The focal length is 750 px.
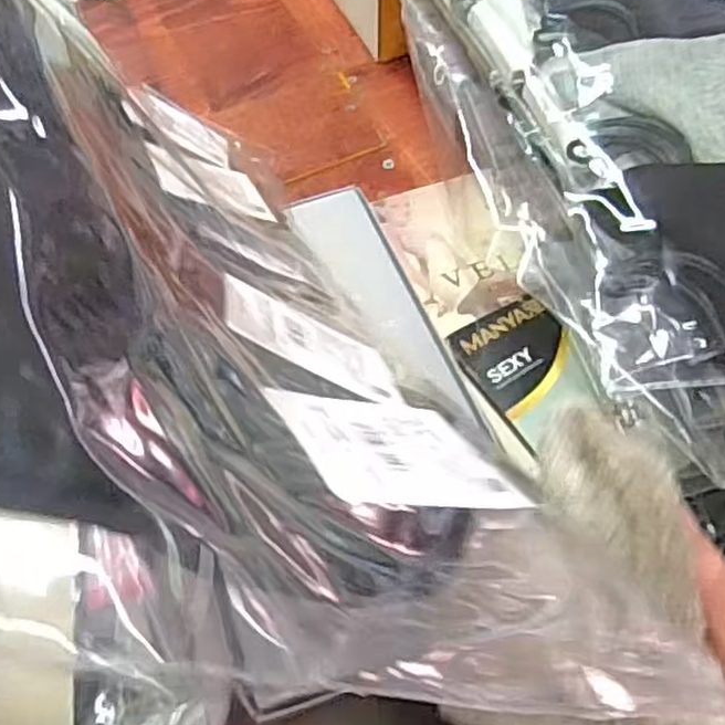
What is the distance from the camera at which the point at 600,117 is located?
37.9cm

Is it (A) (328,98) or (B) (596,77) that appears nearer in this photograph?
(B) (596,77)

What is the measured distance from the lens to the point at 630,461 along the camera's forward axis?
9.36 inches

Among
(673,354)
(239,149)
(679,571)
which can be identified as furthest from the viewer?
(239,149)

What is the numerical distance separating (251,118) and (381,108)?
122 millimetres

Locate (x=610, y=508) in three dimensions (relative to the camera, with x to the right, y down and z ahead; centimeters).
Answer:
(7.6, 4.4, 24.1)

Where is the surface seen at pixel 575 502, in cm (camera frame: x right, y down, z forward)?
(6.6, 4.2, 24.3)

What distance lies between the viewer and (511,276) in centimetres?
46.6

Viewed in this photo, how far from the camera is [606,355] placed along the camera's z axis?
373 mm

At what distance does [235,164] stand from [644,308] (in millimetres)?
253

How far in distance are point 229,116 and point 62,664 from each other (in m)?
0.485

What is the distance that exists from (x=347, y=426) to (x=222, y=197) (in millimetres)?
215

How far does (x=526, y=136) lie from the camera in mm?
422

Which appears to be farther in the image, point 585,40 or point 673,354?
point 585,40

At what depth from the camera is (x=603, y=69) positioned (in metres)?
0.383

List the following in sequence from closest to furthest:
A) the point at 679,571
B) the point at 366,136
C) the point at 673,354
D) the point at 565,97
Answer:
the point at 679,571, the point at 673,354, the point at 565,97, the point at 366,136

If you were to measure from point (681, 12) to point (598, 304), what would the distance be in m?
0.163

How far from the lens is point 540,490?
0.817 feet

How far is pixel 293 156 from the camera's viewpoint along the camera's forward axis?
2.104 feet

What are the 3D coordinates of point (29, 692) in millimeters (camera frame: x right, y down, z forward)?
(-153, 150, 352)

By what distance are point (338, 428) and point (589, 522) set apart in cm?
8.7

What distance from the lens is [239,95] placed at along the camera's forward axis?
0.689 meters

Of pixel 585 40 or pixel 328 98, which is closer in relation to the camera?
pixel 585 40
